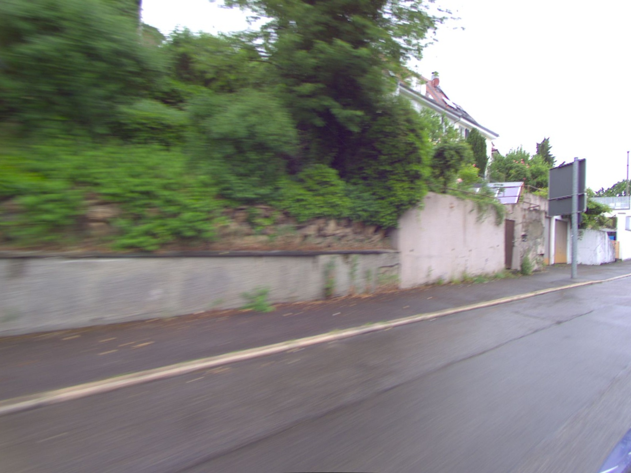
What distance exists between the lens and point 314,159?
1089 cm

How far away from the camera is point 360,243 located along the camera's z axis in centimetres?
969

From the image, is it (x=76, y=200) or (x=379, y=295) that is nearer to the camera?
(x=76, y=200)

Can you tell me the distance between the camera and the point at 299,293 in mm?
8122

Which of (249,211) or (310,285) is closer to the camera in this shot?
(249,211)

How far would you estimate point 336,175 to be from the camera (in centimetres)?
906

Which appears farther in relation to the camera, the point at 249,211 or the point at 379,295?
the point at 379,295

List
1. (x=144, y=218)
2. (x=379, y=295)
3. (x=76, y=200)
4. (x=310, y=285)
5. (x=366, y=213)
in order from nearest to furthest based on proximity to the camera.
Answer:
(x=76, y=200) < (x=144, y=218) < (x=310, y=285) < (x=379, y=295) < (x=366, y=213)

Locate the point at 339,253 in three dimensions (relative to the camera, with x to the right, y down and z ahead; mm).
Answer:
(544, 364, 8774)

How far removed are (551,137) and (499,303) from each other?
53.2 metres

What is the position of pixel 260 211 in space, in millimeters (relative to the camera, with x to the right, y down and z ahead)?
(-1084, -470, 7825)

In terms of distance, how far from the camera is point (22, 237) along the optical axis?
5509 mm

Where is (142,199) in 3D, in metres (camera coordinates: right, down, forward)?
(-2.77, -0.57, 6.38)

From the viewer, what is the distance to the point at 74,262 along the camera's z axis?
5601 mm

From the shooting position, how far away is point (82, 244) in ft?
19.7

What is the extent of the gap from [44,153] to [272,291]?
4220mm

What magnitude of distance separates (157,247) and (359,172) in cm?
548

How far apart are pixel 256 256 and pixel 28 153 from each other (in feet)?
12.3

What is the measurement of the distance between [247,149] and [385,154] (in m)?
3.66

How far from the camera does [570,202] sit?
1498cm

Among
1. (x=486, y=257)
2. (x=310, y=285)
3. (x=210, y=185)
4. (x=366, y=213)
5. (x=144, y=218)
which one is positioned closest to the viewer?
(x=144, y=218)

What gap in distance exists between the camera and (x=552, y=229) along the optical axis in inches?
764

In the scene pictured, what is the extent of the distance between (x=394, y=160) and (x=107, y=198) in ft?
21.2
